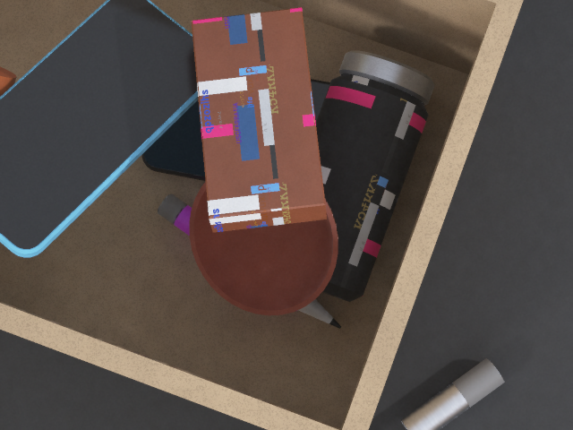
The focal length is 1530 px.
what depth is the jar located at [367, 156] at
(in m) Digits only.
0.889
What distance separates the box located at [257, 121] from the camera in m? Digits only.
0.811
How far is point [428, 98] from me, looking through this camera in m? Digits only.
0.913
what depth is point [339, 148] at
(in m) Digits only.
0.892
